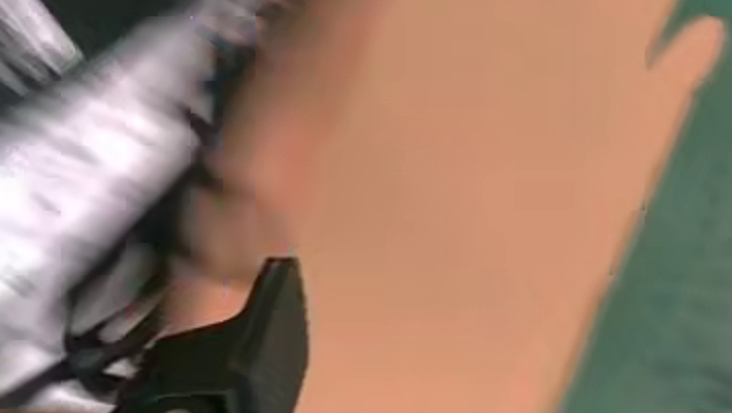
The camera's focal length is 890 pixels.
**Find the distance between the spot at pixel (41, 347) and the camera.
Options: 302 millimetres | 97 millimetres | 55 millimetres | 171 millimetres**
302 millimetres

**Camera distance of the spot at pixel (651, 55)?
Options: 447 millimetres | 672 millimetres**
447 millimetres

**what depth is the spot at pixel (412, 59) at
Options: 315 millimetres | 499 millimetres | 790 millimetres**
315 millimetres

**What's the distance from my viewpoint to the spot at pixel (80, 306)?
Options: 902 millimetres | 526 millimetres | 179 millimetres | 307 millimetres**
307 millimetres

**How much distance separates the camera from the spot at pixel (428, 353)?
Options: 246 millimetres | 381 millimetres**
381 millimetres

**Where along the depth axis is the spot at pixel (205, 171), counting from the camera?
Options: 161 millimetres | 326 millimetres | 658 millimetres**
326 millimetres

